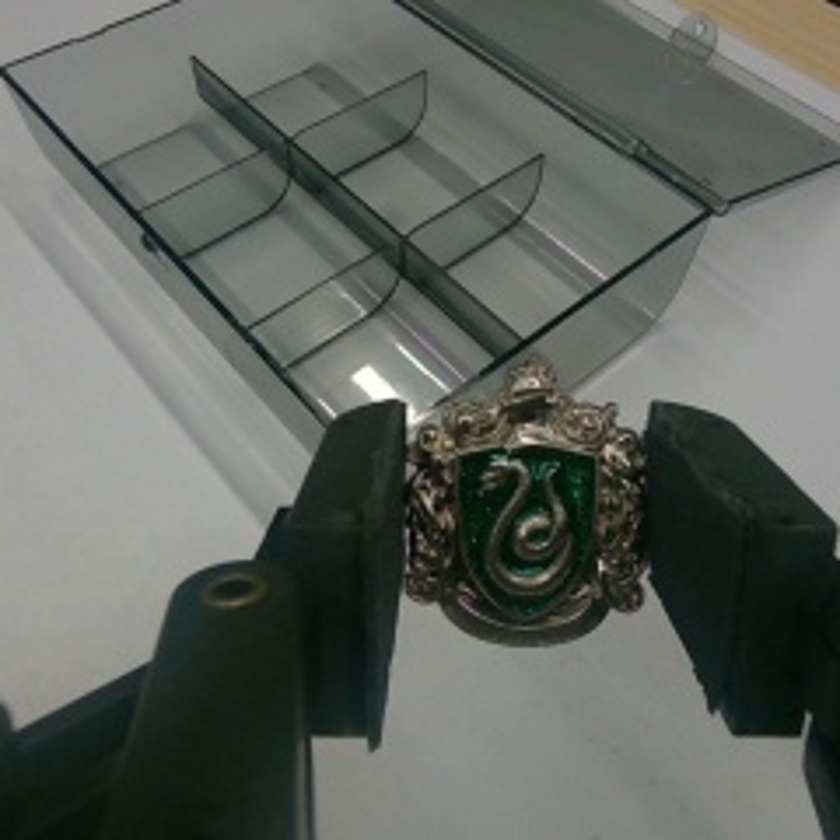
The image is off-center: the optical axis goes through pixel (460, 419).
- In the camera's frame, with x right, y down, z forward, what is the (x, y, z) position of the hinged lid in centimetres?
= (7.1, -13.8, 30.8)
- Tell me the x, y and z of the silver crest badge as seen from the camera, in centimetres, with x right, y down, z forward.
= (0.7, 0.7, 8.5)
